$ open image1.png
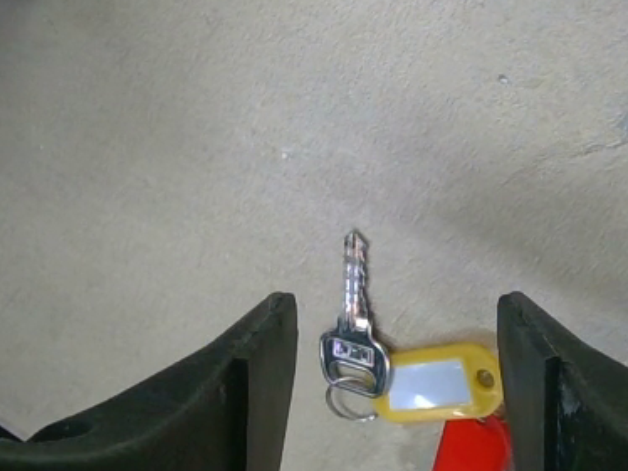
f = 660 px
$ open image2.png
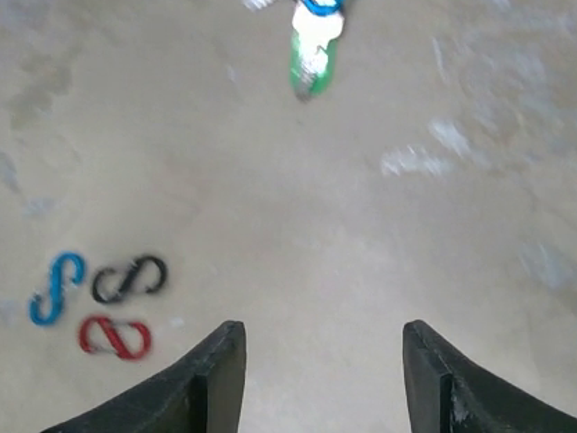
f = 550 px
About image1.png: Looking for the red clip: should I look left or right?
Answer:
right
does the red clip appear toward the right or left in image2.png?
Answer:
left
